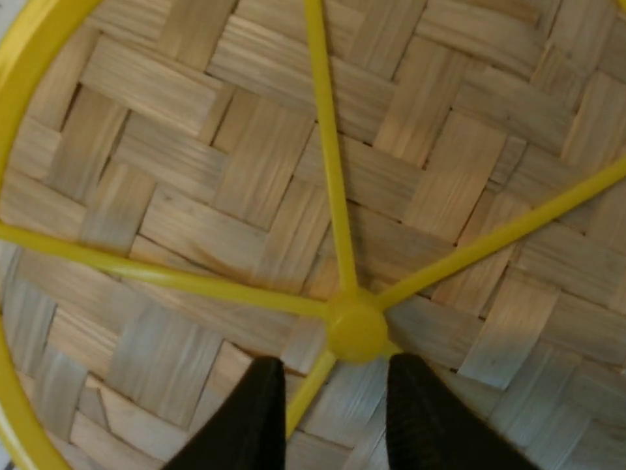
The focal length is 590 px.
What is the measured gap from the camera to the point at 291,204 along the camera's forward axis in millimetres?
158

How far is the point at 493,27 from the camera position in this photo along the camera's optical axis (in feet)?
0.491

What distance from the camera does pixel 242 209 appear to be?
158 millimetres

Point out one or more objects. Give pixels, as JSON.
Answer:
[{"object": "lid", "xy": [177, 151]}]

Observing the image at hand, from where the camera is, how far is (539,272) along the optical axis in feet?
0.534

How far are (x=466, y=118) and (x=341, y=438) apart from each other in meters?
0.097

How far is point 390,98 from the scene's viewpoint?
0.152 metres

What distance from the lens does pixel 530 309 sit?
0.165 metres

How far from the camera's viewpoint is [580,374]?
0.554 ft

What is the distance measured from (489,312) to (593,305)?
2.9 cm

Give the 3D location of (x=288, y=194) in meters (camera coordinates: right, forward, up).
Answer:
(-0.007, 0.158, 0.011)

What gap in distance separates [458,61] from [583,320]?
79 millimetres

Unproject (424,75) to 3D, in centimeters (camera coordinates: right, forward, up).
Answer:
(2.8, 15.1, 4.1)

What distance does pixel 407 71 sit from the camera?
0.151 meters
